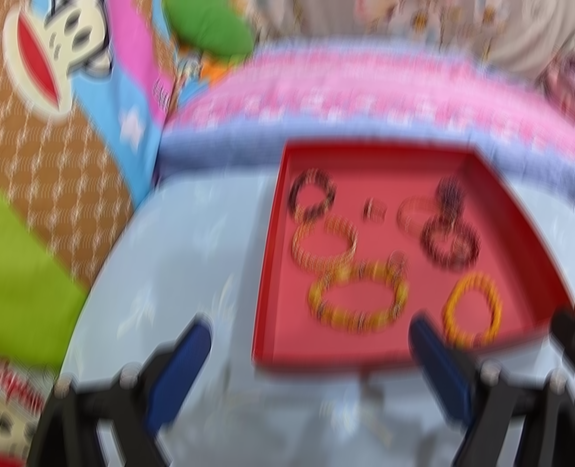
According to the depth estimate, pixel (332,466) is 12.2cm from the camera.
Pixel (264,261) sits 18.3cm from the camera.
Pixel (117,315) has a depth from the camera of 21.8cm.
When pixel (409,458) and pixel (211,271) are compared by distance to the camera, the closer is pixel (409,458).
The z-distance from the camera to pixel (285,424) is 14.7cm.
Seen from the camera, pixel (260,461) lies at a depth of 12.9cm.
